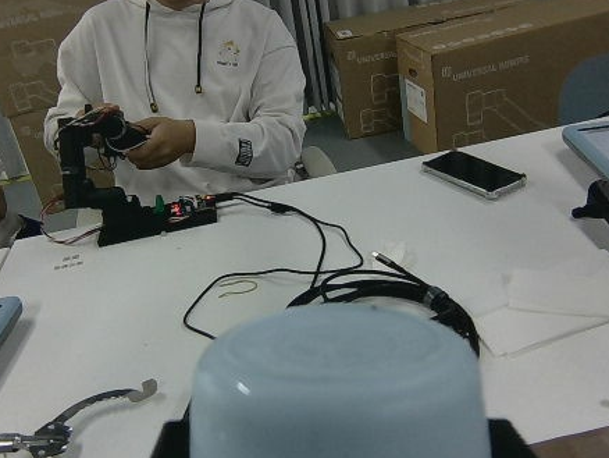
Prompt: From this vantage point, how far off is the surface at (497, 167)?
Response: Roughly 40.5 inches.

Prompt: Estimate how far from the lens the surface at (510, 163) is.
Response: Roughly 41.5 inches.

Prompt: Say which is nearer to the lens: the surface at (184, 77) or the surface at (369, 190).
Response: The surface at (369, 190).

Prompt: How far does the camera sit from the surface at (565, 102)?
Response: Roughly 104.4 inches.

Prompt: The surface at (95, 114) is how far from the camera?
Response: Roughly 42.7 inches.

Prompt: How far is the surface at (369, 190) from the surface at (565, 102)?
Response: Roughly 75.6 inches.

Prompt: Looking at this photo, what's the depth of the surface at (569, 81)?
Response: Roughly 102.9 inches.

Prompt: What is the true 3D distance from the surface at (569, 81) to the surface at (497, 167)?
Response: Roughly 72.1 inches.

